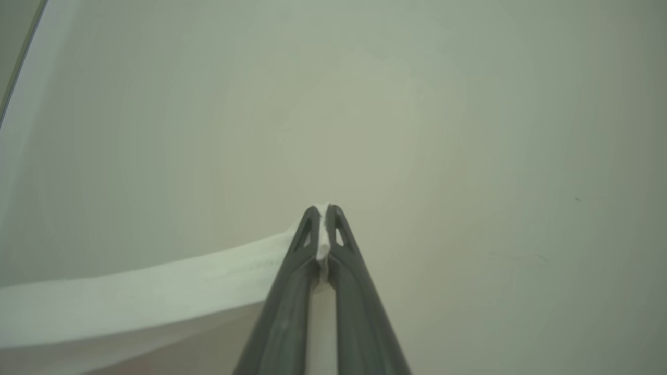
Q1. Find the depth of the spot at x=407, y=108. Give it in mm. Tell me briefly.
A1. Somewhere near 360 millimeters.

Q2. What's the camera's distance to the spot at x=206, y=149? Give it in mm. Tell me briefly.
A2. Looks like 379 millimeters.

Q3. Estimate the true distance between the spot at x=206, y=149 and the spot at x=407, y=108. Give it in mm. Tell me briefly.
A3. It comes to 299 millimeters.

